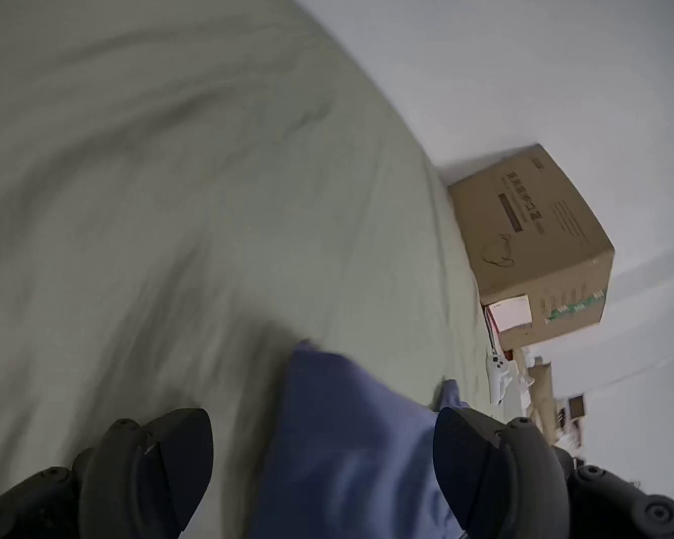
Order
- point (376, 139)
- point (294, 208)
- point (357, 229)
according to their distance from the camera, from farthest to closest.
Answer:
1. point (376, 139)
2. point (357, 229)
3. point (294, 208)

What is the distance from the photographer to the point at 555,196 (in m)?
0.832

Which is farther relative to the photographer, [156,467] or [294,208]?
[294,208]

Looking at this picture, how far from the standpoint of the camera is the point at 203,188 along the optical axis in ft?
0.453

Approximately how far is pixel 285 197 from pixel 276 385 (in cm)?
12.4

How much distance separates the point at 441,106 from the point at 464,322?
2.765 feet

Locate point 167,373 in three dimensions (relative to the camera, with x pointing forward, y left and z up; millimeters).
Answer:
(90, 63, -38)

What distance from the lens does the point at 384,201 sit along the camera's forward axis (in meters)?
0.364

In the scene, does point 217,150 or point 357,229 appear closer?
point 217,150

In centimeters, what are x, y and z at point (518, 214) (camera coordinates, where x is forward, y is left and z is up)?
(91.0, -66.0, 20.8)

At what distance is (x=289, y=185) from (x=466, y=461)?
0.194 metres

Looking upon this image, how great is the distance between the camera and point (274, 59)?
283mm

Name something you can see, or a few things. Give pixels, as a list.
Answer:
- shirt (342,477)

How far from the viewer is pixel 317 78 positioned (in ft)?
1.208

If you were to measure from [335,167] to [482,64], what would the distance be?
958mm

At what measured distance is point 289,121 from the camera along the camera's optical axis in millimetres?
244

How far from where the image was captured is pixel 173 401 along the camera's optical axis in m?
0.088

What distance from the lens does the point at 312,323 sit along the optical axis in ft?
0.551
